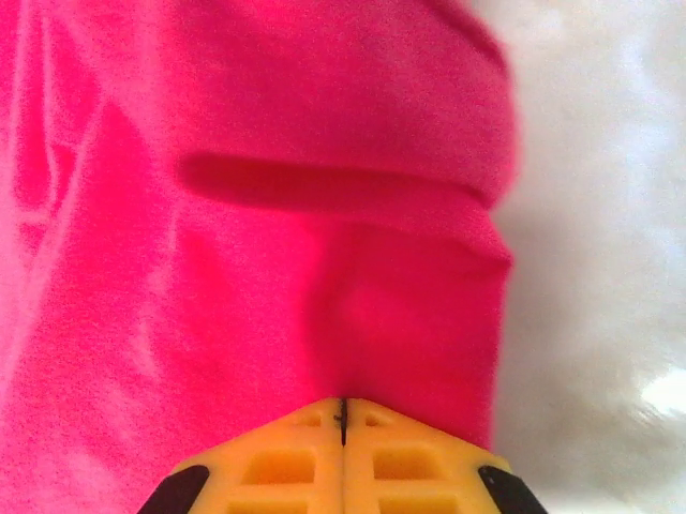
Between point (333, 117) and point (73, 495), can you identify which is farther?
point (73, 495)

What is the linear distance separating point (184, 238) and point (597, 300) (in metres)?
0.082

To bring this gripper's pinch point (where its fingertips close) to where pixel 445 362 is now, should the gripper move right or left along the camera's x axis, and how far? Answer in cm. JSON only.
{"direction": "right", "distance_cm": 2.0}

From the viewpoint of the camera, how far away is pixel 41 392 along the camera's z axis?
0.099 m

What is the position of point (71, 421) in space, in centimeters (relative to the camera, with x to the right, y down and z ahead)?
(-6.5, 3.8, 10.0)

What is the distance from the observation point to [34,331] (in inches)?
3.80

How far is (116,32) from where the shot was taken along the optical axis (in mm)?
84

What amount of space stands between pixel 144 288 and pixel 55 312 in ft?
0.072

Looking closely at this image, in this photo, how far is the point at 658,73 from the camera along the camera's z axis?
6.9cm

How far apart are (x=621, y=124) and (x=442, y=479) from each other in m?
0.066

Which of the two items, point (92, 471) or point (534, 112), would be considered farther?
point (92, 471)

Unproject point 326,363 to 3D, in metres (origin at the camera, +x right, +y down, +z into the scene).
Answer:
(-0.003, 0.021, 0.087)

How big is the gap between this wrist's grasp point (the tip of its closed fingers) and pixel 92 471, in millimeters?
64

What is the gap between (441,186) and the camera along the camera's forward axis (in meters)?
0.079

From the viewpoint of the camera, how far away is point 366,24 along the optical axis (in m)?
0.077

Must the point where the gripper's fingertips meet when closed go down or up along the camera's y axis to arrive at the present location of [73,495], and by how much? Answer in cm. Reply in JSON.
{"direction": "down", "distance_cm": 2.3}

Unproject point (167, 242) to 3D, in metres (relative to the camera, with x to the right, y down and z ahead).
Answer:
(-0.038, -0.004, 0.091)

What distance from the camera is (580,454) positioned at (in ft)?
0.271

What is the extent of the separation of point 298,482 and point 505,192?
0.206ft

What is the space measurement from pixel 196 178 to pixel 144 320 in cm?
3.5

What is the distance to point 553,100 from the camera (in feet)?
0.244

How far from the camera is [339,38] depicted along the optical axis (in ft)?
0.255

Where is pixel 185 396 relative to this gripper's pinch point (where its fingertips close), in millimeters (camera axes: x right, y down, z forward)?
(-36, -5, 1)

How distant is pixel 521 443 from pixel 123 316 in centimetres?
9.1

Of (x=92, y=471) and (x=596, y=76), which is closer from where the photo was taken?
(x=596, y=76)
